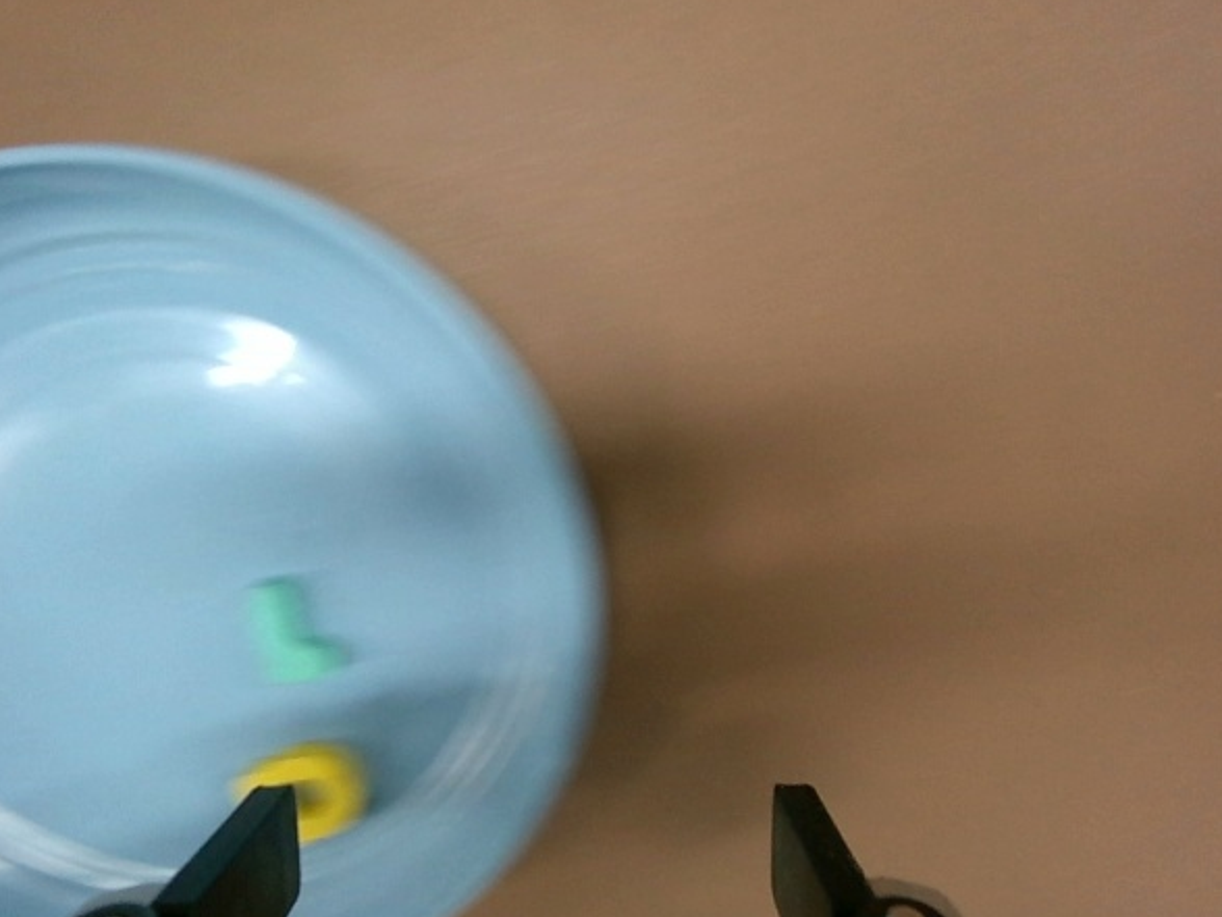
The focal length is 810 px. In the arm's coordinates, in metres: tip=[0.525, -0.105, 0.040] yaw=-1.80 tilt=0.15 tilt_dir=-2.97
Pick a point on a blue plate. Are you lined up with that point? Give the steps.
Blue plate: pixel (102, 364)
Spot straight below the gripper: (537, 739)
Error right in the picture ≈ -0.096 m
Error up in the picture ≈ 0.089 m
Picture right, in the arm's axes = (cos(yaw), sin(yaw)) = (cos(-1.80), sin(-1.80)) = (-0.227, -0.974)
Picture up, in the arm's axes = (-sin(yaw), cos(yaw)) = (0.974, -0.227)
Move = error right × picture right + error up × picture up = -0.096 × (-0.227, -0.974) + 0.089 × (0.974, -0.227) = (0.108, 0.073) m
Goal = tip + move = (0.525, -0.105) + (0.108, 0.073) = (0.633, -0.032) m
Length of the move = √(0.108² + 0.073²) = 0.130 m
Lined up (within 0.02 m)? 0.130 ≥ 0.02, so no
